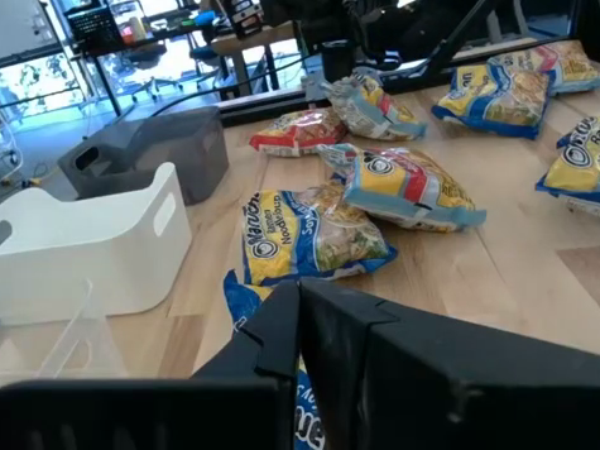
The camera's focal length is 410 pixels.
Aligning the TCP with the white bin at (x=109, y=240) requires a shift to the left.
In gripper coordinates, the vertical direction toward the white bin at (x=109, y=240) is down.
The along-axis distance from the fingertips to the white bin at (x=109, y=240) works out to 19.0 cm.
